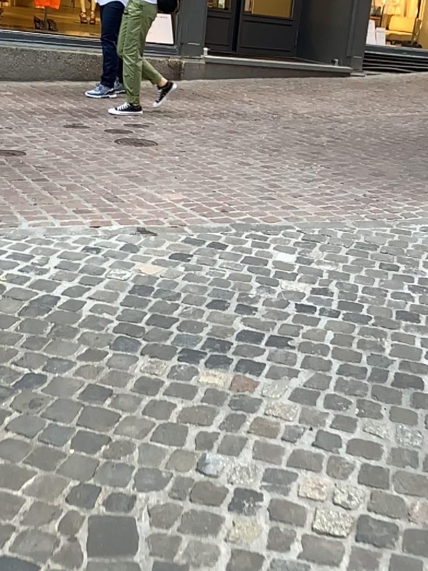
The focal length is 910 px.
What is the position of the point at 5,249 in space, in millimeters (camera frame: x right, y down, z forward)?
(-808, -140, 3617)

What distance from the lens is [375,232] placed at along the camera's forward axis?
13.9ft

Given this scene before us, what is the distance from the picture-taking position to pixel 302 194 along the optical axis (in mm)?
4745

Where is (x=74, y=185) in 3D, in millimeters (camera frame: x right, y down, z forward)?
(-702, -505, 4658)

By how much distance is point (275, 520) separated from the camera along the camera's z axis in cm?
220

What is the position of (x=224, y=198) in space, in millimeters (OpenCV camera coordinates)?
(54, -439, 4602)

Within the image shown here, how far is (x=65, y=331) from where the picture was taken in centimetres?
301

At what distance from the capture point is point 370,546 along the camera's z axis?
83.5 inches

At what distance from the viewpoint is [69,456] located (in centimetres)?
238

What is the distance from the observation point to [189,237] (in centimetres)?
401

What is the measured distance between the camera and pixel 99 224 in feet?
13.4

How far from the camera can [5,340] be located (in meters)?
2.92
